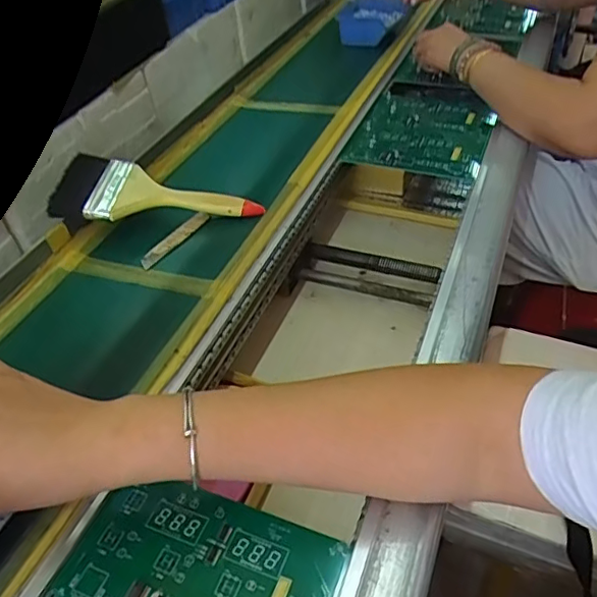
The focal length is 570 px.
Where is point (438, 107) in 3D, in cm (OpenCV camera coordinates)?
(23.6, -32.1, 96.3)

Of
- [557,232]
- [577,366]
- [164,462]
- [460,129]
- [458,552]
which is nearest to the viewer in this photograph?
[164,462]

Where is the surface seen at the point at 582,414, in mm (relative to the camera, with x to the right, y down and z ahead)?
(149, 61, 301)

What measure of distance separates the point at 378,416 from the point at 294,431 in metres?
0.05

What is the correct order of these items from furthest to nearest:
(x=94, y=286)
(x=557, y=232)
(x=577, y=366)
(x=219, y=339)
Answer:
(x=557, y=232) → (x=577, y=366) → (x=94, y=286) → (x=219, y=339)

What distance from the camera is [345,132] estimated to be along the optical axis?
32.49 inches

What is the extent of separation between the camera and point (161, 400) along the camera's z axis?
1.186ft

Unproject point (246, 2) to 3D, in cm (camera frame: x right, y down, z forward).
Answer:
(-11.7, -66.2, 128.2)

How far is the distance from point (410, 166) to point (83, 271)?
44.9 cm

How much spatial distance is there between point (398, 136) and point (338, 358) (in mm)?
388

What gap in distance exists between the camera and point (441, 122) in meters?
0.90

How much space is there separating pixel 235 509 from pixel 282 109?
29.38 inches

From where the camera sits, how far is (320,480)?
0.36 m

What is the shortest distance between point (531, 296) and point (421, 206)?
33.1 cm

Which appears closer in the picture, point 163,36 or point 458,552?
point 458,552

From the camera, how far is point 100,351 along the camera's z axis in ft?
1.72

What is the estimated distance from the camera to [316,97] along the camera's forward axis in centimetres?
124.5

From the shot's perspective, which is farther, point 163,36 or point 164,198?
point 163,36

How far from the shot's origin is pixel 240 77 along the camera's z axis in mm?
1009

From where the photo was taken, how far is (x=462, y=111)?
3.086 feet

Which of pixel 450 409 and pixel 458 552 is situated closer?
pixel 450 409

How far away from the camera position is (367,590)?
0.34 meters

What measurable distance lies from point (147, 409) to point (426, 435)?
171mm
